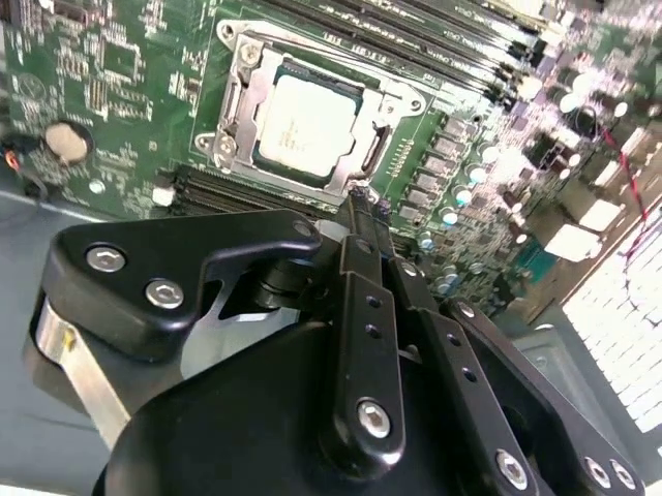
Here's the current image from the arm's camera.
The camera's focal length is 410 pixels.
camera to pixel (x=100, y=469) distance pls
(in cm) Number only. 13.4
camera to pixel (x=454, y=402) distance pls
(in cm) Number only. 7.4
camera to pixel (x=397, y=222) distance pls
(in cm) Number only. 24.0
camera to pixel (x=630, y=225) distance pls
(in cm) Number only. 19.9
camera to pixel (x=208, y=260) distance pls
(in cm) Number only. 8.6
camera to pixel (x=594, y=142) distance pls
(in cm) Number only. 20.9
